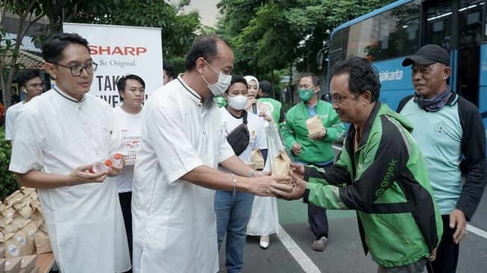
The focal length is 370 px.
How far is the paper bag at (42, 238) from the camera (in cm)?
249.8
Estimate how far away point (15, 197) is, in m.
3.122
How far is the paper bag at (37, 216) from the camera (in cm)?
279.3
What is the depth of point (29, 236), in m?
2.506
